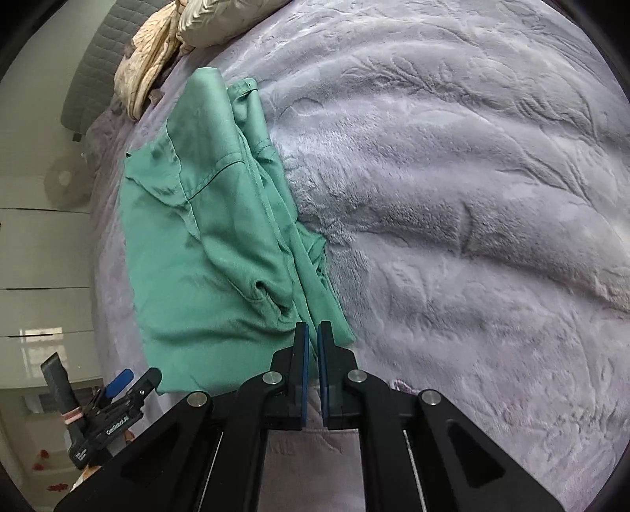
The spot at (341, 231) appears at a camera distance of 5.9 inches.
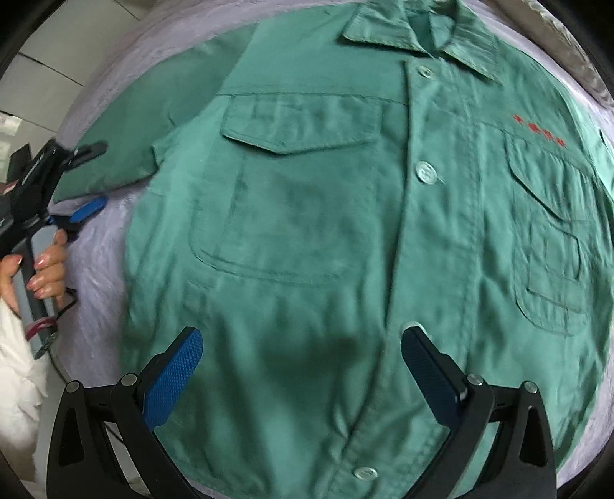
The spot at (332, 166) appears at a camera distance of 5.7 inches.
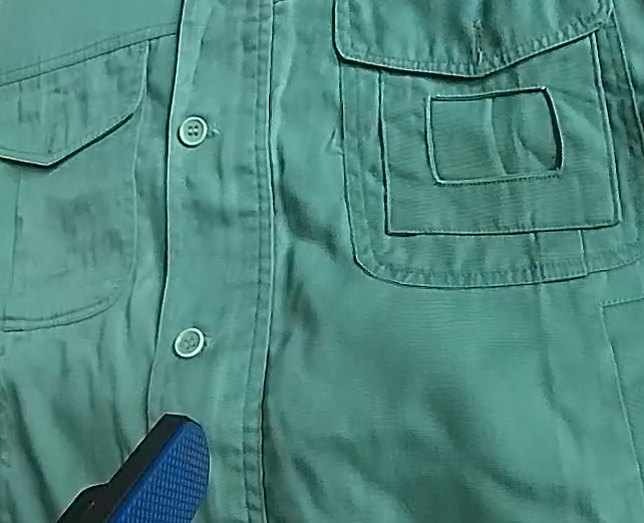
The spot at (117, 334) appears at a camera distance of 10.6 inches.
